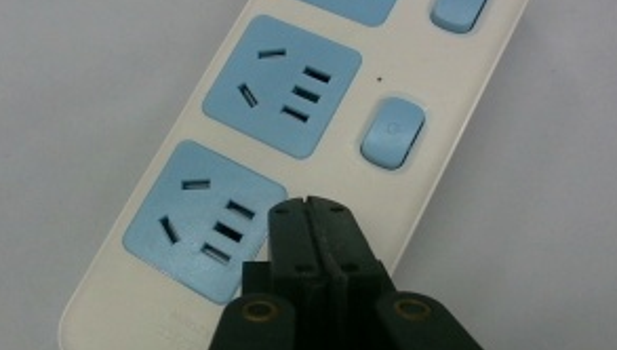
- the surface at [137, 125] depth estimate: 15.9 centimeters
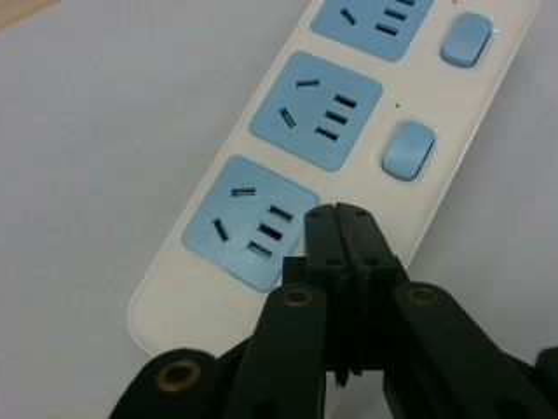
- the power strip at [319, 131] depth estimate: 12.0 centimeters
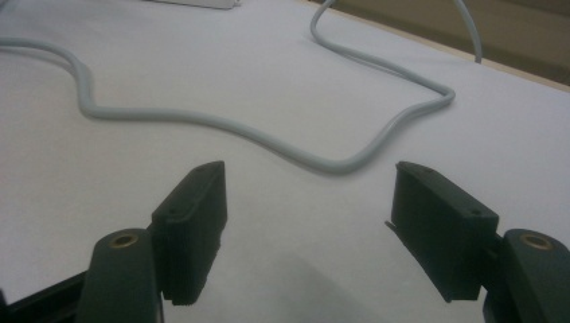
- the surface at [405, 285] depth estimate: 13.4 centimeters
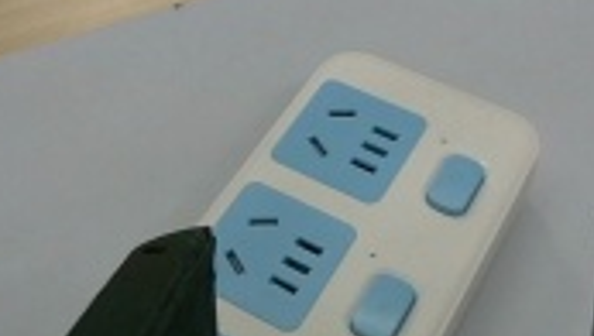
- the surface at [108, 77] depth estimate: 27.2 centimeters
